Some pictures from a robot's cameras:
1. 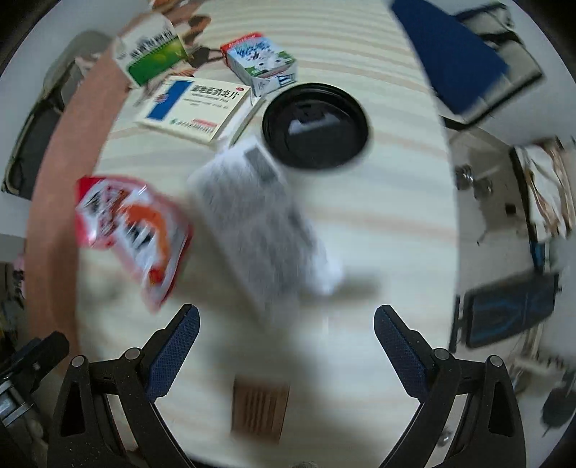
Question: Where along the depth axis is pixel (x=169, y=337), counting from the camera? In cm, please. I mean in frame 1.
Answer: 7.6 centimeters

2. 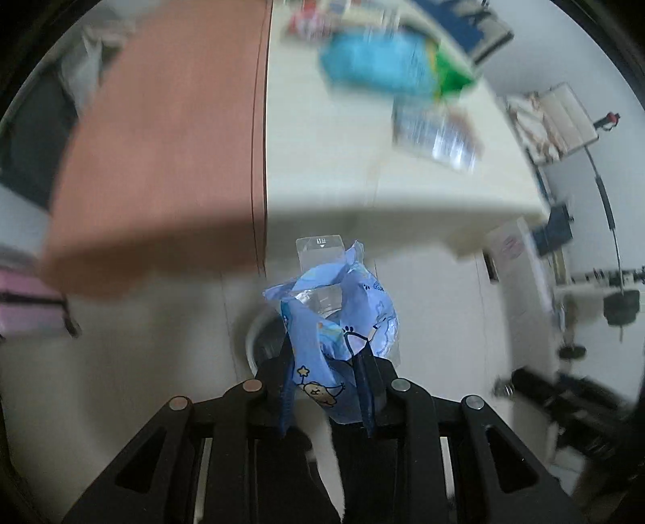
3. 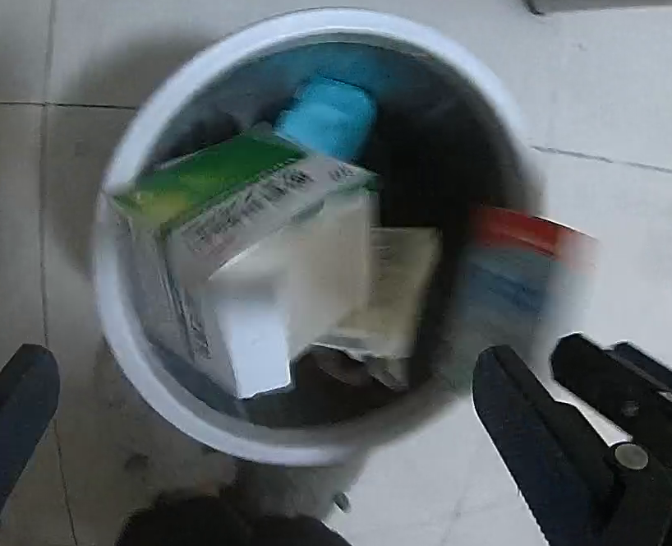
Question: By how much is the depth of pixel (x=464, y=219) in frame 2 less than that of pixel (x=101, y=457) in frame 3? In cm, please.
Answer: 18.9 centimeters

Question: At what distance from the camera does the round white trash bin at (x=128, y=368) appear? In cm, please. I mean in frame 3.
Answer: 23.2 centimeters

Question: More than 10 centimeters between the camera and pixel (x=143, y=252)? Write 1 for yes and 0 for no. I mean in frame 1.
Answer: 1

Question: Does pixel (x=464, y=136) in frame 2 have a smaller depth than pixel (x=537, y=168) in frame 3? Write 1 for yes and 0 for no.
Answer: 0

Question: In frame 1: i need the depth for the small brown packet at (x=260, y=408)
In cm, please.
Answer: 16.2 centimeters

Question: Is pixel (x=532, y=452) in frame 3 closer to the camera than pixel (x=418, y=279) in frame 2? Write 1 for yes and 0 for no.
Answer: 1

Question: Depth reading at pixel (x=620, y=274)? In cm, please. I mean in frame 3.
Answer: 74.0 centimeters

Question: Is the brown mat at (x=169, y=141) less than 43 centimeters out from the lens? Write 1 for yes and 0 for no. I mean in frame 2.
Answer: 1

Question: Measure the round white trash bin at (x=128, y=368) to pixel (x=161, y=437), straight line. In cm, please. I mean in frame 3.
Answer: 34.7 centimeters

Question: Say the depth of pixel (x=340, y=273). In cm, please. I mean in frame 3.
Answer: 22.2 centimeters

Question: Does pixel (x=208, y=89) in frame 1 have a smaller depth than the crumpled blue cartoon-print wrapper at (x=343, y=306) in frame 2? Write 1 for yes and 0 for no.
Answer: 0

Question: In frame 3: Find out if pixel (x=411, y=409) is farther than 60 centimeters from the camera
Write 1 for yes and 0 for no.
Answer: 0

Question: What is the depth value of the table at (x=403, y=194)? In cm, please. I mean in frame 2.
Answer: 25.5 centimeters

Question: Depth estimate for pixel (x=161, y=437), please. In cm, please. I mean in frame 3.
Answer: 53.4 centimeters

